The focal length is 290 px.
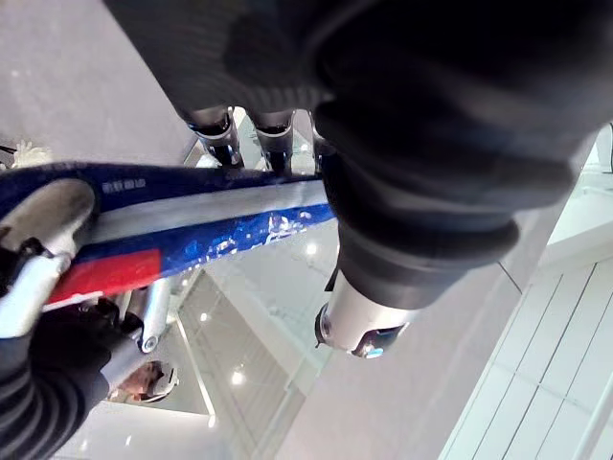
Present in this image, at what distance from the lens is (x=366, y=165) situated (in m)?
0.076

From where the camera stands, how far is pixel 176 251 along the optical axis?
14.7 cm

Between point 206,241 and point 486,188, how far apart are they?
132 millimetres

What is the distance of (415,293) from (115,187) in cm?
13.9

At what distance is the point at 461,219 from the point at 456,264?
13mm

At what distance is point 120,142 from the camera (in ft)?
1.526

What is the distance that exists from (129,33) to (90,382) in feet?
0.634

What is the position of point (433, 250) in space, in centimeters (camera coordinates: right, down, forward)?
(3.3, 0.3, 8.1)

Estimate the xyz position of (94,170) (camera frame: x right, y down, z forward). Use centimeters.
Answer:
(-10.0, -3.2, 13.2)

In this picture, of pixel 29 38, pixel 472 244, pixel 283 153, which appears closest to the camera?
pixel 472 244

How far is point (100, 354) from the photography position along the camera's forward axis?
0.607 feet

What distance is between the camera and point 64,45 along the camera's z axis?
0.398 m

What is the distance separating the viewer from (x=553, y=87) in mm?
47

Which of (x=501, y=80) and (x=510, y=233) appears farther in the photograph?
(x=510, y=233)

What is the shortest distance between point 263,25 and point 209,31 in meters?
0.013

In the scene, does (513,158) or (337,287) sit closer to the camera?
(513,158)

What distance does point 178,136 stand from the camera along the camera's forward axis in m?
0.515

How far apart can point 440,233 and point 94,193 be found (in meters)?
0.142

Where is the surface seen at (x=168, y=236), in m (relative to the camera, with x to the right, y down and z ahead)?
(-0.073, -0.002, 0.146)

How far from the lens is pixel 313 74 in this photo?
0.071m

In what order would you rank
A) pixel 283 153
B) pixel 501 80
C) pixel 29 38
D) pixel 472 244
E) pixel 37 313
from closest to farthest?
pixel 501 80
pixel 472 244
pixel 37 313
pixel 283 153
pixel 29 38

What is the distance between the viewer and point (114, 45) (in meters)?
0.432

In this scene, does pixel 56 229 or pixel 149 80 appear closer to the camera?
pixel 56 229
